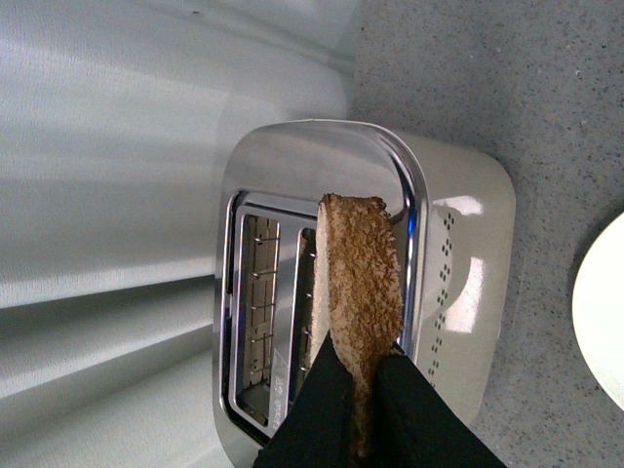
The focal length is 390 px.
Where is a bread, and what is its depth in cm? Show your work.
Pixel: (356, 265)
Opposite edges: (312, 325), (401, 329)
Apparent size = √((401 − 312)² + (329 − 325)²) = 89 px
True size ≈ 2.1 cm
Distance from the camera = focal length × true size ÷ apparent size = 390 × 2.1 ÷ 89 = 9.2 cm
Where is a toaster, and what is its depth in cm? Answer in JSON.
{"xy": [447, 194], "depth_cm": 19.7}
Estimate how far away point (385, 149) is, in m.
0.183
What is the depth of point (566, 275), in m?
0.292
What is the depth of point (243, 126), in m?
0.350
